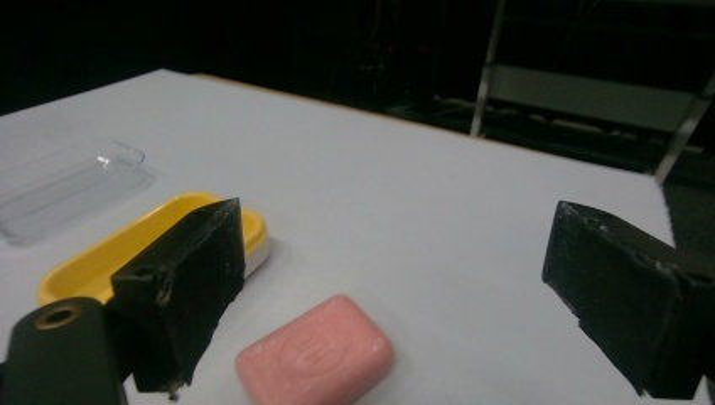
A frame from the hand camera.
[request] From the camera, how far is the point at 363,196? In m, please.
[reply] 0.366
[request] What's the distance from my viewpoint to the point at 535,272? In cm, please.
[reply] 28.5
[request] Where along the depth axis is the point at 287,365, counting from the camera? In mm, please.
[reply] 189
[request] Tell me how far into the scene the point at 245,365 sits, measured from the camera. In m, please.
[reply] 0.190
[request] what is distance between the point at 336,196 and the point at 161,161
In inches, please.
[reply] 8.5
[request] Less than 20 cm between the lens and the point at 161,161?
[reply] No
